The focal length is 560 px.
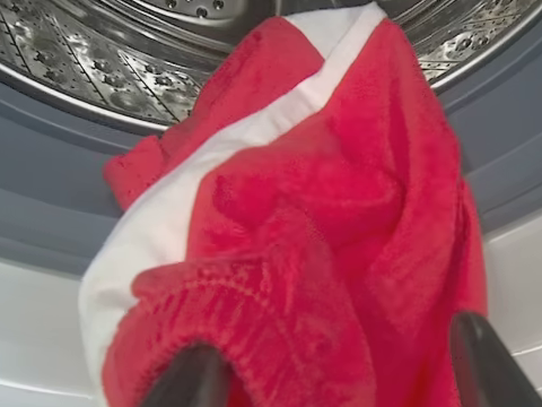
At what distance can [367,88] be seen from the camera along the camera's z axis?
0.564 feet

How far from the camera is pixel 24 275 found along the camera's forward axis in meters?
0.187

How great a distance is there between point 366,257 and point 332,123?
45mm

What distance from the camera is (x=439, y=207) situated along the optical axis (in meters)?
0.153

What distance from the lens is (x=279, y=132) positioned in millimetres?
166

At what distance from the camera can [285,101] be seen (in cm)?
17.7

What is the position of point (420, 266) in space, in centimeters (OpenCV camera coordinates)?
(4.1, 1.7, 14.7)

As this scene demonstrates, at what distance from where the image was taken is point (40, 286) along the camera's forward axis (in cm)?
19.1

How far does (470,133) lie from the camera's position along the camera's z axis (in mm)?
180

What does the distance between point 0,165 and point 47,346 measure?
0.067 m

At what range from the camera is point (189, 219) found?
0.431ft

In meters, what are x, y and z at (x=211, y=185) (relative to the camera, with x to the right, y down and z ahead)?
(-0.014, -0.004, 0.136)

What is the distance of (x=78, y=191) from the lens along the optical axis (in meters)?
0.205

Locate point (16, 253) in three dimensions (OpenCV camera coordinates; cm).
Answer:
(-8.0, 1.6, 18.4)

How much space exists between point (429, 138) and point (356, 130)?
22 mm
